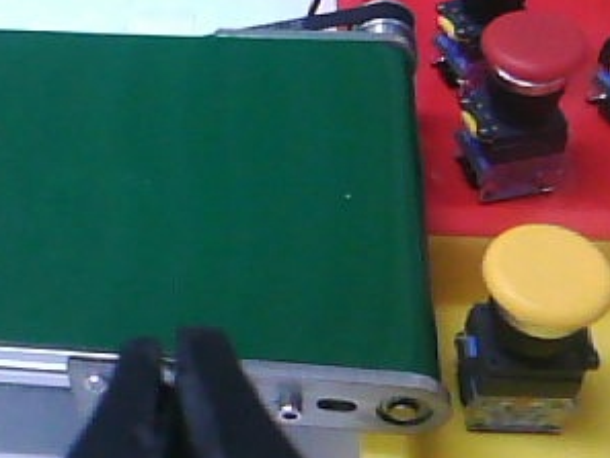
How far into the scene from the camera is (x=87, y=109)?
1.210ft

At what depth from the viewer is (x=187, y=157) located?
0.357 metres

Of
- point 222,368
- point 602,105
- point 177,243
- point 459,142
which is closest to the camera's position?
point 222,368

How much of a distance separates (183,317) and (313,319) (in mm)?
40

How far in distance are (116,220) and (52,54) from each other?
0.297 ft

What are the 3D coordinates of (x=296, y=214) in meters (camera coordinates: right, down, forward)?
(-0.003, -0.005, 0.343)

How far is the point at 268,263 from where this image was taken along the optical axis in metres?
0.329

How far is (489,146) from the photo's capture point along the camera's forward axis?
413mm

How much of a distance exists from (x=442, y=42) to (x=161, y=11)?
146 mm

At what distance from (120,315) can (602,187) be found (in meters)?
0.228

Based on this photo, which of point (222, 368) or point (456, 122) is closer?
point (222, 368)

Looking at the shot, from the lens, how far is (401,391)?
303mm

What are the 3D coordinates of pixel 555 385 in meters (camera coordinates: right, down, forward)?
(0.079, 0.049, 0.346)

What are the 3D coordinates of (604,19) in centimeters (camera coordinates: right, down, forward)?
(14.5, -10.3, 51.6)

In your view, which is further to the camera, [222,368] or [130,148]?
[130,148]

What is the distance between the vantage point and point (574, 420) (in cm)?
37.6

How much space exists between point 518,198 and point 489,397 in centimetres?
11.3

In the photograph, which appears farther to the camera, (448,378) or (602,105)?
(602,105)

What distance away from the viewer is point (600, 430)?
374 mm

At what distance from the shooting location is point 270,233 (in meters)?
0.337

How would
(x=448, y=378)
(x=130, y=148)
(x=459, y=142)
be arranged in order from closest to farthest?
1. (x=130, y=148)
2. (x=448, y=378)
3. (x=459, y=142)

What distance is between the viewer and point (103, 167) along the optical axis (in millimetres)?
351

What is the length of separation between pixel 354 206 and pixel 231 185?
0.139 feet
